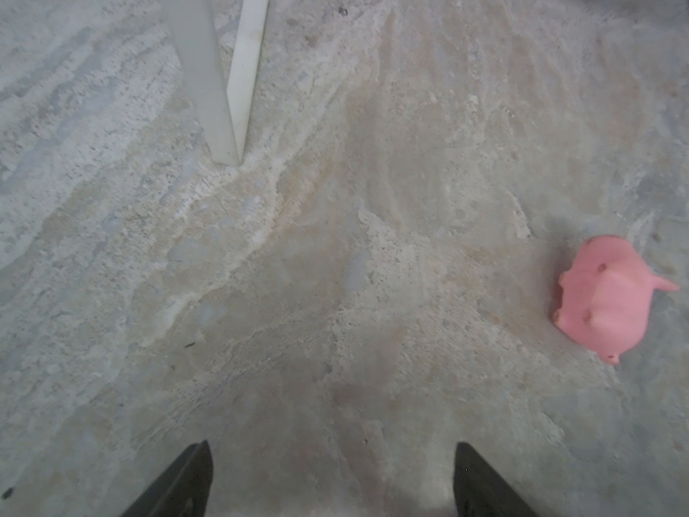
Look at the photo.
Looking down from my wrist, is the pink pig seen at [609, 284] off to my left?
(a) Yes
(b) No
(b) No
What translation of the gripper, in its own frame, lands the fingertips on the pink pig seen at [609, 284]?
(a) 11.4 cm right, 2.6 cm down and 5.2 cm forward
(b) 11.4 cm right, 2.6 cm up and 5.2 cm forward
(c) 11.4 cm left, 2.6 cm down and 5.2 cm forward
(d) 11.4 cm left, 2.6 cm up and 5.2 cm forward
(b) 11.4 cm right, 2.6 cm up and 5.2 cm forward
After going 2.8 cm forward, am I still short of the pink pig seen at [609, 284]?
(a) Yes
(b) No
(a) Yes
